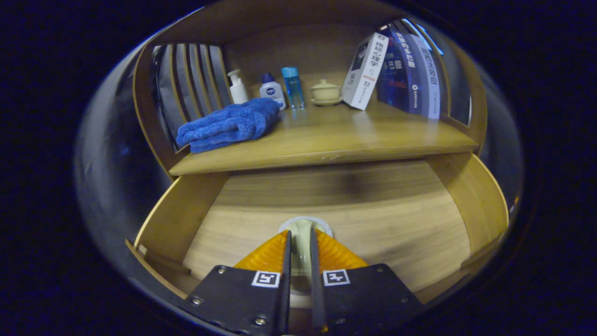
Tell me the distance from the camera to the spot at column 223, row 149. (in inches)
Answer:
8.7
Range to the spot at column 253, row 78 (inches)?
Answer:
14.8
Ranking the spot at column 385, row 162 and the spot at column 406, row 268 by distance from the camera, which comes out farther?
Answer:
spot at column 385, row 162
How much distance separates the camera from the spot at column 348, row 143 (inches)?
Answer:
6.6
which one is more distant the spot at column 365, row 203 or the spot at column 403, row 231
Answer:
spot at column 365, row 203
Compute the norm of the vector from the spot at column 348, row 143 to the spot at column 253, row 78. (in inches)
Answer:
16.8
